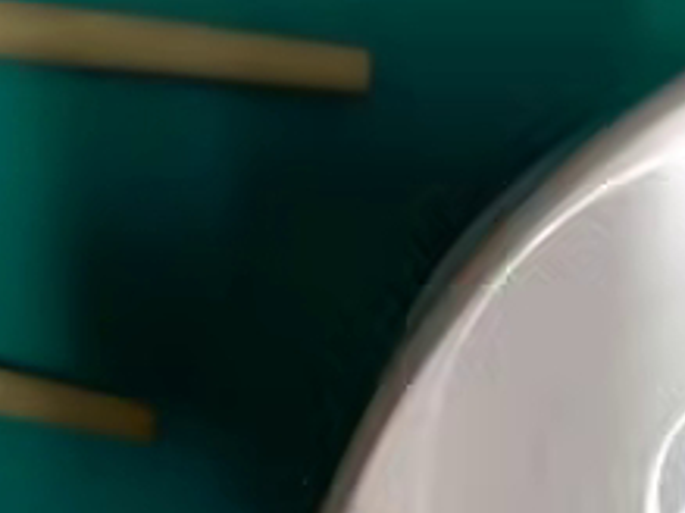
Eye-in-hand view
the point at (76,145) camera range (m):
0.11
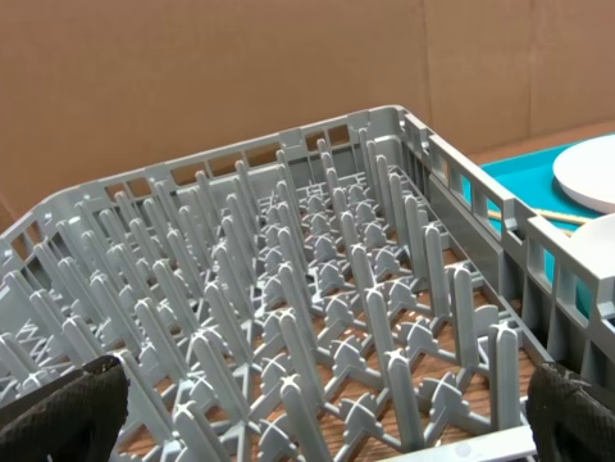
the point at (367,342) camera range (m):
0.32
